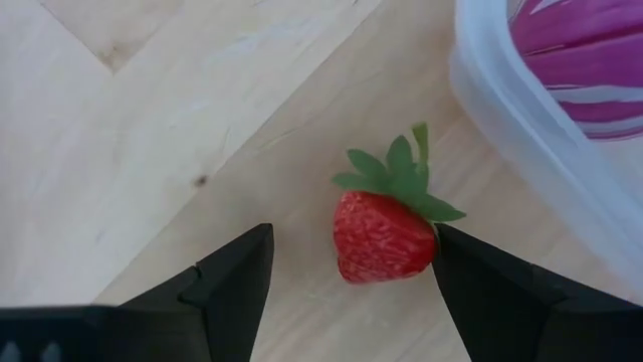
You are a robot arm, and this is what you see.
> Suppose the wrist-camera picture is spun 180 degrees. Of the strawberry at 387,212 or the magenta striped ball at 577,35, which ends up closer to the image's top?
the strawberry
> After mirroring the image top-to-bottom, which would appear higher, the strawberry at 387,212 or the magenta striped ball at 577,35?
the strawberry
> If a printed copy of the photo were rotated by 180 degrees once, where would the magenta striped ball at 577,35 be, left or right?
left
> Suppose the camera faces due south. Is the magenta striped ball at 577,35 on the east or west side of the strawberry at 387,212?
west
